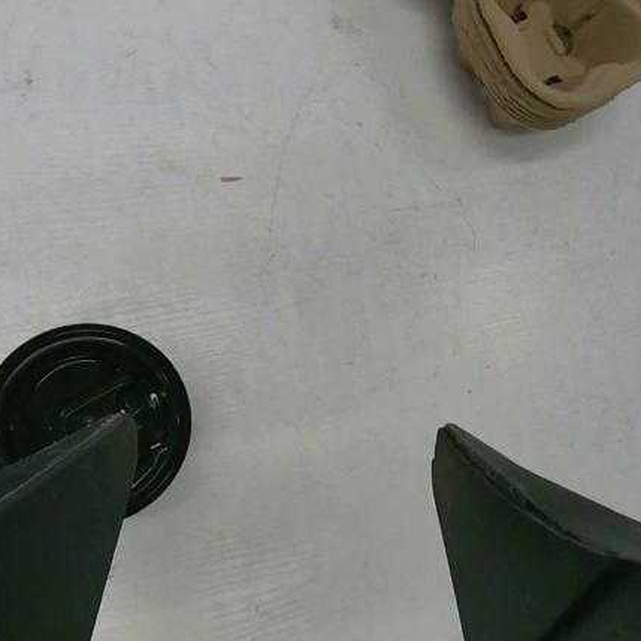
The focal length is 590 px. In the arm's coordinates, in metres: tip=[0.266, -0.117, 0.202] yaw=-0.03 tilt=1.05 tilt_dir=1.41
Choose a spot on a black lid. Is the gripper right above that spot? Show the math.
Black lid: pixel (76, 374)
Spot straight below the gripper: (223, 443)
Error right in the picture ≈ -0.073 m
Error up in the picture ≈ 0.030 m
Picture right, in the arm's axes = (cos(yaw), sin(yaw)) = (cos(-0.03), sin(-0.03)) = (1.000, -0.030)
Picture up, in the arm's axes = (-sin(yaw), cos(yaw)) = (0.030, 1.000)
Move = error right × picture right + error up × picture up = -0.073 × (1.000, -0.030) + 0.030 × (0.030, 1.000) = (-0.072, 0.032) m
New position = tip + move = (0.266, -0.117) + (-0.072, 0.032) = (0.194, -0.085) m
Distance to move = √((-0.072)² + 0.032²) = 0.079 m
Lined up (within 0.02 m)? 0.079 ≥ 0.02, so no
